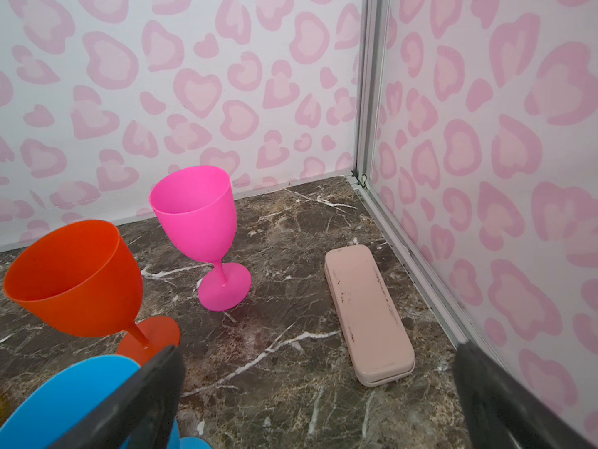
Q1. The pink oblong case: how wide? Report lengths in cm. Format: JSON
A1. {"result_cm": 6.9}

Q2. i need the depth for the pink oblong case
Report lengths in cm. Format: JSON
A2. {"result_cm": 33.6}

